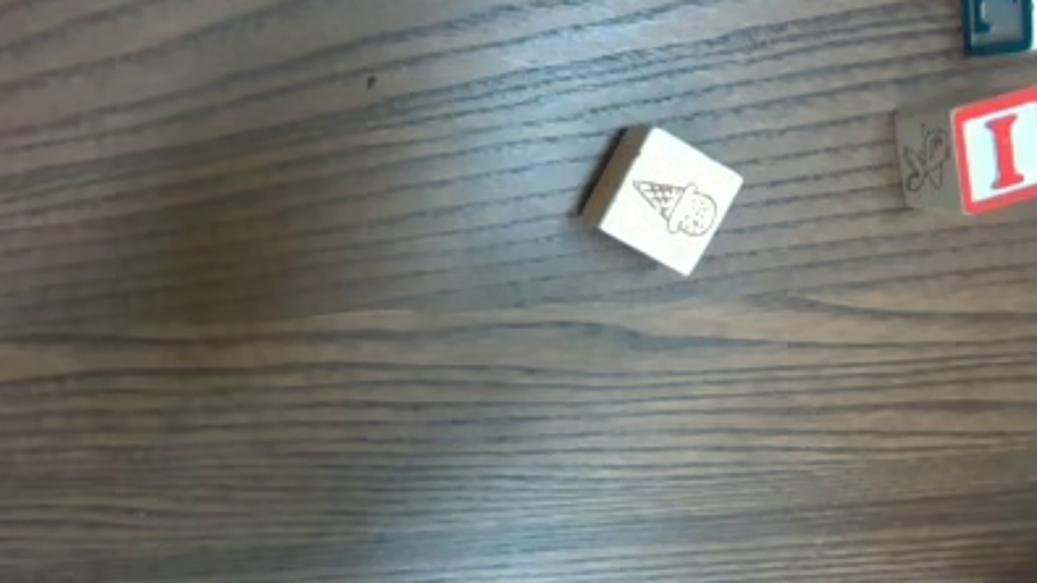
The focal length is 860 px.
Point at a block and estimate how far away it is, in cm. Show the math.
Location: (668, 190)
Opposite edges: (632, 248), (689, 147)
Apparent size = √((689 − 632)² + (248 − 147)²) = 116 px
Actual size ≈ 3.0 cm
Depth = focal length × actual size ÷ apparent size = 860 × 3.0 ÷ 116 = 22.2 cm
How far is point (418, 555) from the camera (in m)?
0.276
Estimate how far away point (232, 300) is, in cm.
24.9
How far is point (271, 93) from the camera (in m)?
0.236
